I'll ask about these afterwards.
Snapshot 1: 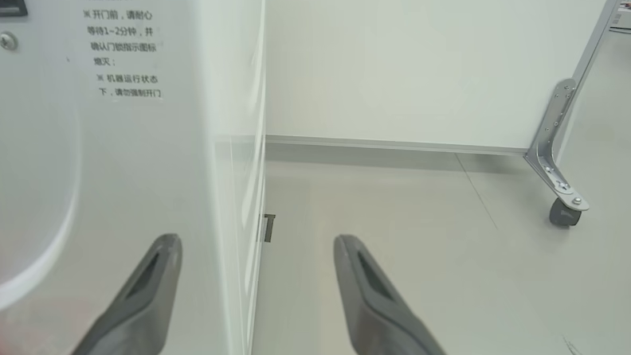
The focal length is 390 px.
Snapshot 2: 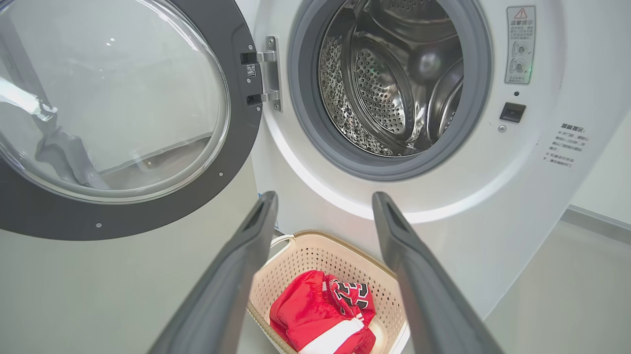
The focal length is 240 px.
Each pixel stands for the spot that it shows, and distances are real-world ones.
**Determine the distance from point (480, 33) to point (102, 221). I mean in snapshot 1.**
Roughly 79.6 centimetres.

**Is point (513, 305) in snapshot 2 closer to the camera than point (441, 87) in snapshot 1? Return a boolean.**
True

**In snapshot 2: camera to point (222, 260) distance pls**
Roughly 7.5 centimetres.

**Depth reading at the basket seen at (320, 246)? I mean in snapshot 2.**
Roughly 57.2 centimetres.

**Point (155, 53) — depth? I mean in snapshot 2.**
Roughly 33.6 centimetres.

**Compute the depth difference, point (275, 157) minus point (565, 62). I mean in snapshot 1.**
Roughly 15.7 centimetres.

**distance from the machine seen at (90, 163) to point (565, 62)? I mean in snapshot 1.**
Roughly 91.6 centimetres.

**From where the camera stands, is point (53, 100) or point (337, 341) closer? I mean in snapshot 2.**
Point (53, 100).

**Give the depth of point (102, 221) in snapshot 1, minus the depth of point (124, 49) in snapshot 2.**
-9.7 centimetres.

